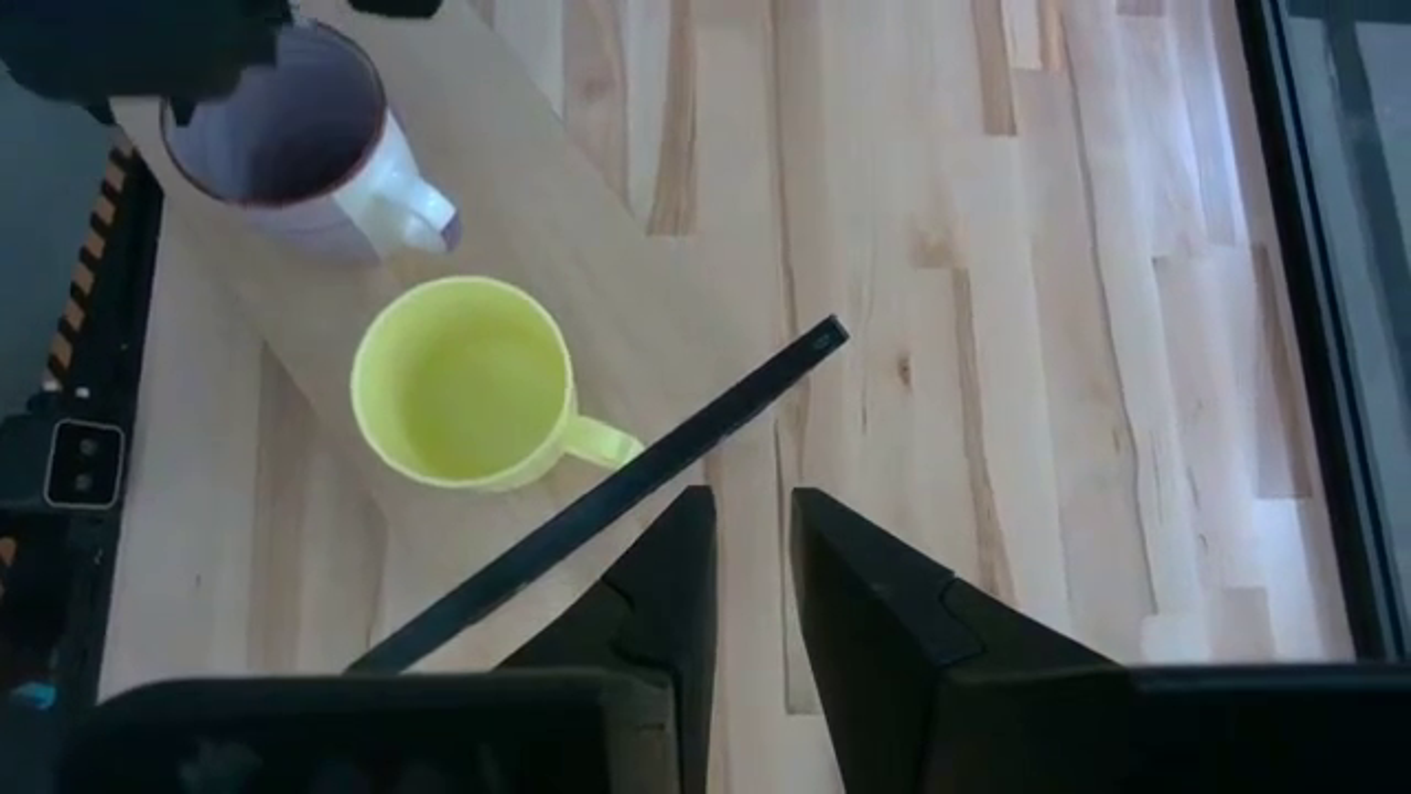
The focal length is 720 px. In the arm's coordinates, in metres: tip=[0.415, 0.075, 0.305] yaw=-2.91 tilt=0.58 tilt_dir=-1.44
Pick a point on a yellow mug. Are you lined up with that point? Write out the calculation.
Yellow mug: at (472, 422)
Spot straight below the gripper: (689, 544)
Offset right in the picture ≈ -0.112 m
Offset up in the picture ≈ 0.058 m
Picture right, in the arm's axes = (cos(yaw), sin(yaw)) = (cos(-2.91), sin(-2.91)) = (-0.973, -0.230)
Picture up, in the arm's axes = (-sin(yaw), cos(yaw)) = (0.230, -0.973)
Move = offset right × picture right + offset up × picture up = -0.112 × (-0.973, -0.230) + 0.058 × (0.230, -0.973) = (0.122, -0.031) m
Goal = tip + move = (0.415, 0.075) + (0.122, -0.031) = (0.537, 0.044) m
Distance to move = √(0.122² + (-0.031)²) = 0.126 m
Lined up (within 0.02 m)? 0.126 ≥ 0.02, so no
